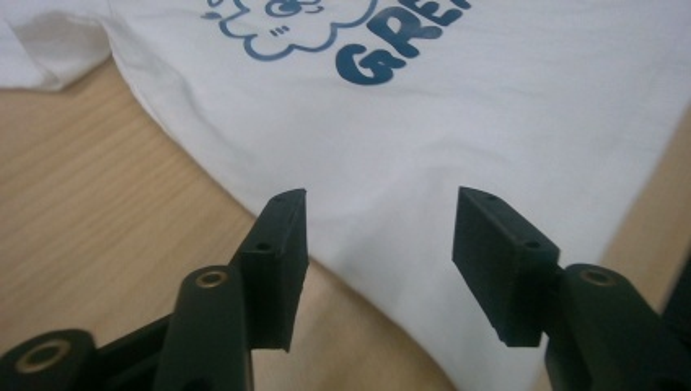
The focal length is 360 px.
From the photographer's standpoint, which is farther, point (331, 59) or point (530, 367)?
point (331, 59)

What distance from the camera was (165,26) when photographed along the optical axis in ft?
0.71

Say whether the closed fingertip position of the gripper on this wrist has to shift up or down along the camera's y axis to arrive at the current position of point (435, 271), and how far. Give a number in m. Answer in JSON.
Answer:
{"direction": "down", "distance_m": 0.025}

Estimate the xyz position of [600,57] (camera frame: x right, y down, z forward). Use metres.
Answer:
(0.152, -0.083, 0.210)

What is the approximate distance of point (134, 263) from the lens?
0.15 meters

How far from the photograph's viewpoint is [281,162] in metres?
0.17

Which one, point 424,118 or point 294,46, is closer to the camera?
point 424,118

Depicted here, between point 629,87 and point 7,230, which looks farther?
point 629,87

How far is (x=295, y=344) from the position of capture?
0.445 ft

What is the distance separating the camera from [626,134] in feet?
0.60

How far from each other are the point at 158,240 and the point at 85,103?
9.7 centimetres

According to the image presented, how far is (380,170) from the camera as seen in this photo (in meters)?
0.17

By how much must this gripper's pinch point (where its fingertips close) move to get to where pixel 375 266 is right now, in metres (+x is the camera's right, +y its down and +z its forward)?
(0.003, 0.023, 0.037)

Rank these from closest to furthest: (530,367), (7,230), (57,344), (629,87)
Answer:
(57,344)
(530,367)
(7,230)
(629,87)

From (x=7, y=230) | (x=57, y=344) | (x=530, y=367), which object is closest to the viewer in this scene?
(x=57, y=344)

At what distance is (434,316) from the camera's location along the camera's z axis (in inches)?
5.55

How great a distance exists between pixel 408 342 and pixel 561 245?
0.08 meters

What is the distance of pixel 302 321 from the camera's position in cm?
14.0

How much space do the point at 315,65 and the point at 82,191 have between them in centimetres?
13.4

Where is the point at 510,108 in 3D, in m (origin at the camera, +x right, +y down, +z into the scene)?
(0.089, -0.047, 0.191)

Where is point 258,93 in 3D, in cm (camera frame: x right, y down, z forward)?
(-4.8, -5.6, 19.4)

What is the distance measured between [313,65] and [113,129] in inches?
4.39

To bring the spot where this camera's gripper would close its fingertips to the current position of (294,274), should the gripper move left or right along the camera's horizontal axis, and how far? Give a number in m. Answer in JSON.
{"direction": "left", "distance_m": 0.022}

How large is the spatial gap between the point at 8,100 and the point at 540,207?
0.28m

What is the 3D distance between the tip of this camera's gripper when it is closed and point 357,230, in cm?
4.5

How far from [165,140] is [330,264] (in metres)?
0.11

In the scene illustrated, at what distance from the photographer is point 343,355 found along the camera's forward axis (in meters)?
0.13
